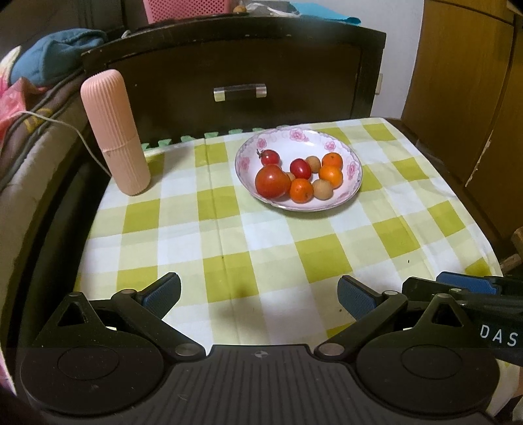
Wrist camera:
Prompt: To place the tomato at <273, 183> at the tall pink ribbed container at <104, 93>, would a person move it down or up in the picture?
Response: Up

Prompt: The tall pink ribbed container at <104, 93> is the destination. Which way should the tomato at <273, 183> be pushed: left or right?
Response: Left

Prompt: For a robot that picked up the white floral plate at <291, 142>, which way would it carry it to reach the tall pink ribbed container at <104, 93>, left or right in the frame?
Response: Left

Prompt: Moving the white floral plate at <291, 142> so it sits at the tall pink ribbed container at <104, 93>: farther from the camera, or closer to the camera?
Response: Closer

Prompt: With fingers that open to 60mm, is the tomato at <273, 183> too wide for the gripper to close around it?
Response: No

